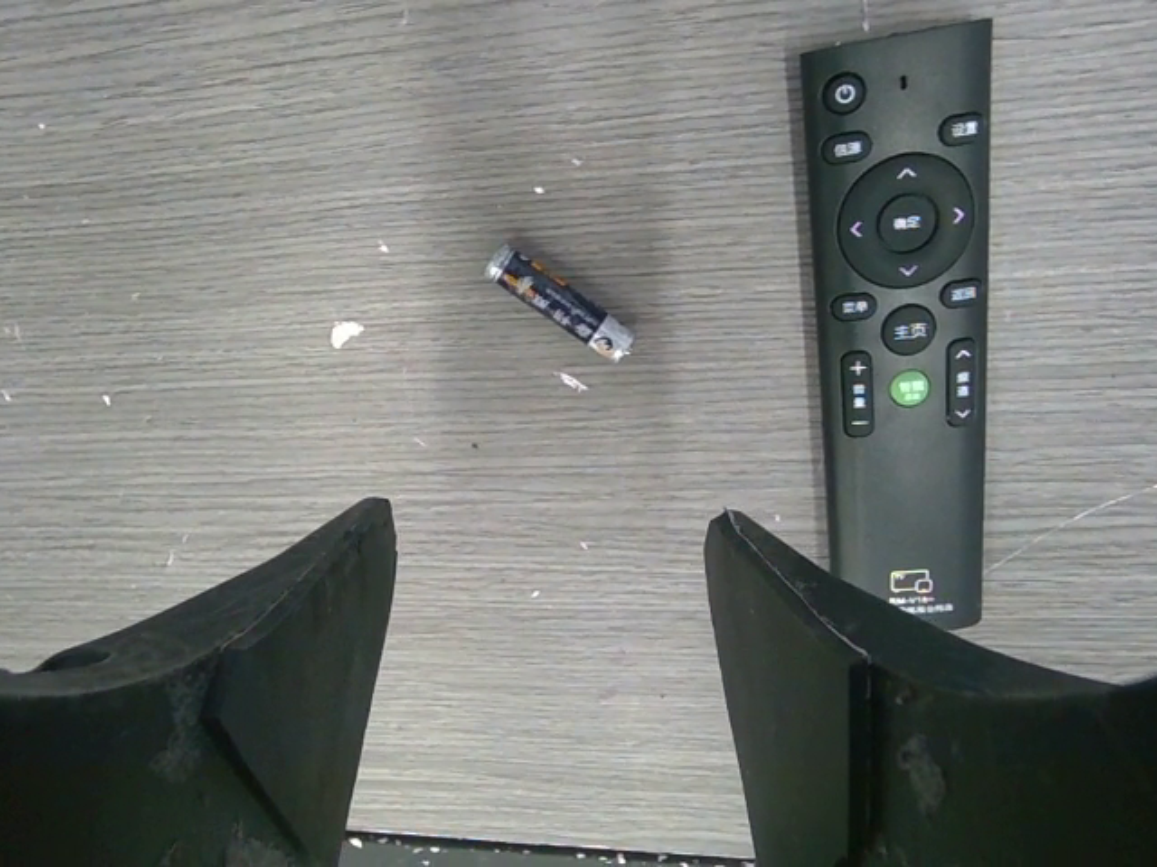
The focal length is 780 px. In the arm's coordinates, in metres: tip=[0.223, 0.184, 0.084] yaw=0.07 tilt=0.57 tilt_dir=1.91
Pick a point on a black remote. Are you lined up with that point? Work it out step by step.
Black remote: at (897, 89)
Where the gripper would land: (598, 410)
Gap right in the image ≈ 0.066 m
Gap up in the image ≈ 0.082 m
Image right, in the arm's axes = (cos(yaw), sin(yaw)) = (cos(0.07), sin(0.07)) = (0.998, 0.070)
Image up, in the arm's axes = (-sin(yaw), cos(yaw)) = (-0.070, 0.998)
Move = gap right × image right + gap up × image up = 0.066 × (0.998, 0.070) + 0.082 × (-0.070, 0.998) = (0.060, 0.086) m
Goal = tip + move = (0.223, 0.184) + (0.060, 0.086) = (0.283, 0.270) m
Length of the move = √(0.060² + 0.086²) = 0.105 m
Lined up (within 0.02 m)? 0.105 ≥ 0.02, so no
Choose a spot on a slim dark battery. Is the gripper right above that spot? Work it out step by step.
Slim dark battery: at (514, 271)
Where the gripper would land: (598, 410)
Gap right in the image ≈ -0.020 m
Gap up in the image ≈ 0.039 m
Image right, in the arm's axes = (cos(yaw), sin(yaw)) = (cos(0.07), sin(0.07)) = (0.998, 0.070)
Image up, in the arm's axes = (-sin(yaw), cos(yaw)) = (-0.070, 0.998)
Move = gap right × image right + gap up × image up = -0.020 × (0.998, 0.070) + 0.039 × (-0.070, 0.998) = (-0.023, 0.038) m
Goal = tip + move = (0.223, 0.184) + (-0.023, 0.038) = (0.200, 0.222) m
Length of the move = √((-0.023)² + 0.038²) = 0.044 m
Lined up (within 0.02 m)? 0.044 ≥ 0.02, so no
